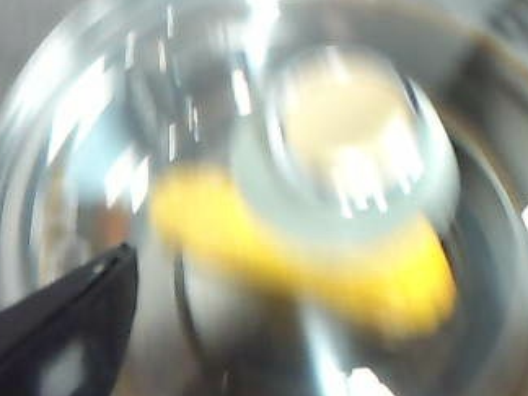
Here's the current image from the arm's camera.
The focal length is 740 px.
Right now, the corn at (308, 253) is 9.8 cm from the gripper tips.
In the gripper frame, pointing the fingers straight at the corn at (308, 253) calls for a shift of 1.3 cm left and 4.8 cm down.
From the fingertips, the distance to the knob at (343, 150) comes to 8.1 cm.
